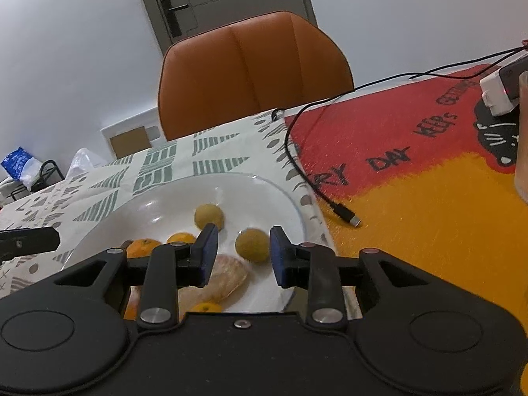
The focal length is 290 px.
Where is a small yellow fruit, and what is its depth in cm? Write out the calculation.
Pixel: (209, 213)
Opposite edges: (194, 216), (224, 217)
Apparent size = √((224 − 194)² + (217 − 216)²) = 30 px
Actual size ≈ 2.6 cm
Distance = focal length × actual size ÷ apparent size = 290 × 2.6 ÷ 30 = 25.1 cm
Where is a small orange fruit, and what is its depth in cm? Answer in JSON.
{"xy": [141, 248], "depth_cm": 21.4}
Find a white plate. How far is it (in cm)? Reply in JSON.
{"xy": [248, 200], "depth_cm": 24.7}
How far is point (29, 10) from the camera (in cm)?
130.3
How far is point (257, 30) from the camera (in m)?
0.72
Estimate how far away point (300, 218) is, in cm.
19.1
